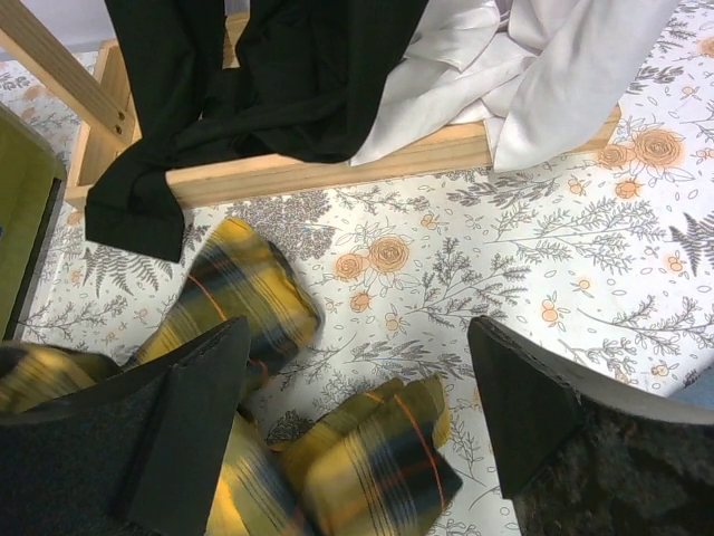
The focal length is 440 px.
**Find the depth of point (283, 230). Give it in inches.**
Depth: 18 in.

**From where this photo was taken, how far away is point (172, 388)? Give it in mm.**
Its depth is about 90 mm.

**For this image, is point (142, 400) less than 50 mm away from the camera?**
no

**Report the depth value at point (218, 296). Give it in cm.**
The camera is 36 cm from point (218, 296).

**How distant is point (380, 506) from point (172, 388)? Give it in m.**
My estimate is 0.23 m.

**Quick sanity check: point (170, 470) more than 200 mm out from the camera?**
no

